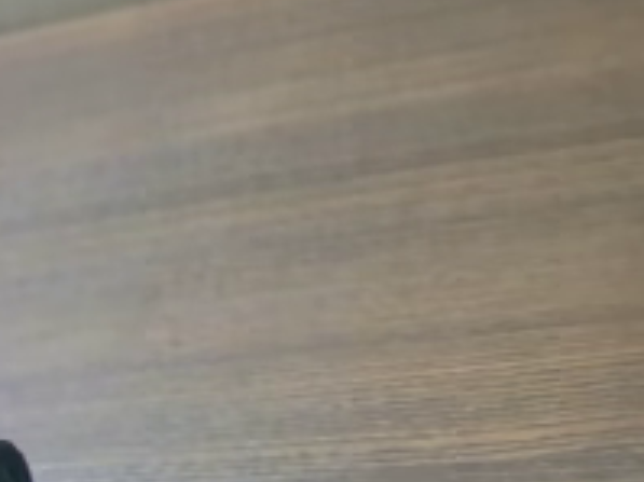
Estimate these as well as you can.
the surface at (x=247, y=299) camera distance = 42.8 cm.
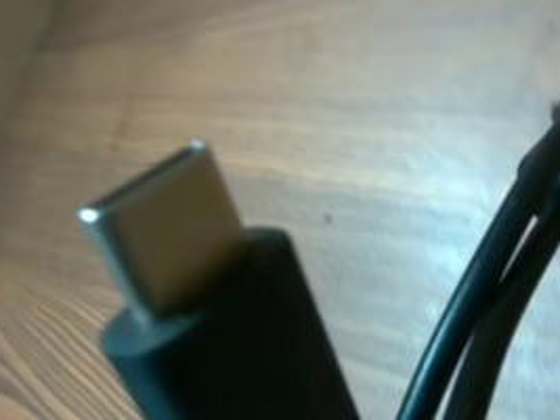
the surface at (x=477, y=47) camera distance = 34.4 cm.
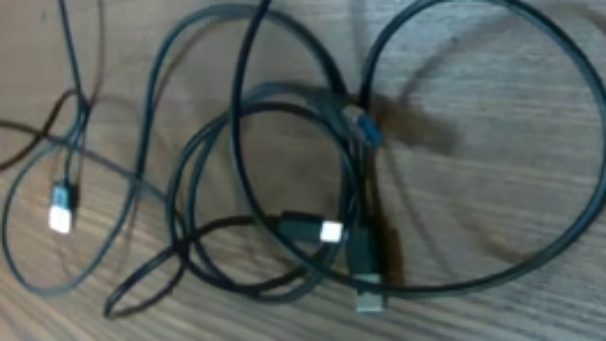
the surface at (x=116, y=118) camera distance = 41.5 cm.
